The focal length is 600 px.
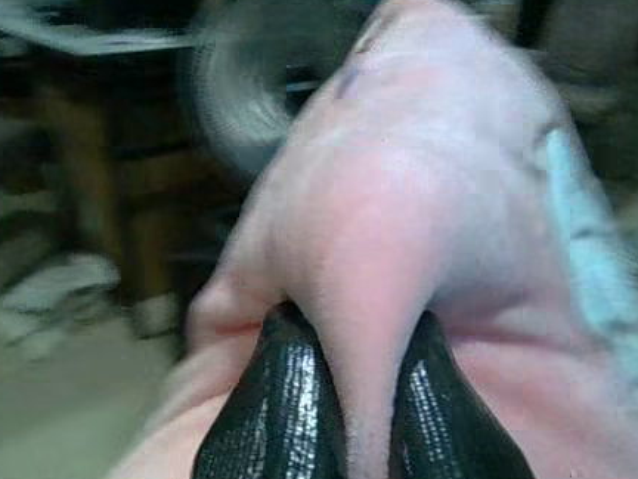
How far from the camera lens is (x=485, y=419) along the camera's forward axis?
0.214 ft

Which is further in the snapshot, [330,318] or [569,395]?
[569,395]

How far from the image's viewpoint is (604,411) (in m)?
0.11

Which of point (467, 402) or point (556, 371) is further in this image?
point (556, 371)

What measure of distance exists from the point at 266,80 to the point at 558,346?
3.389ft

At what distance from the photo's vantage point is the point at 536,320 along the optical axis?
11.4 cm

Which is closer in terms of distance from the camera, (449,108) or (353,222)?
(353,222)

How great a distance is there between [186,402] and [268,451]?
0.191 ft

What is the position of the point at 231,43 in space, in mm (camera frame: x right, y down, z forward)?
(-154, -341, 1065)

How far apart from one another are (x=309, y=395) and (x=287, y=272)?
25 millimetres

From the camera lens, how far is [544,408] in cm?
10.5

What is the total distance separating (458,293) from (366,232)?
0.069 feet

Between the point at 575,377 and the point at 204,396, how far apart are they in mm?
69

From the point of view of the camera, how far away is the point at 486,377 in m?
0.10

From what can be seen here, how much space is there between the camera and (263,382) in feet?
0.22

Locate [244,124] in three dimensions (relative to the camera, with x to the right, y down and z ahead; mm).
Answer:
(-135, -205, 1095)

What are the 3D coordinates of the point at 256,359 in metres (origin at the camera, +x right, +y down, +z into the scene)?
(-0.007, 0.014, 0.071)

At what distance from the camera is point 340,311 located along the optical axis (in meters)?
0.07

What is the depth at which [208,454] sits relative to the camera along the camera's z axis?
0.205 feet

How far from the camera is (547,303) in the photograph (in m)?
0.12
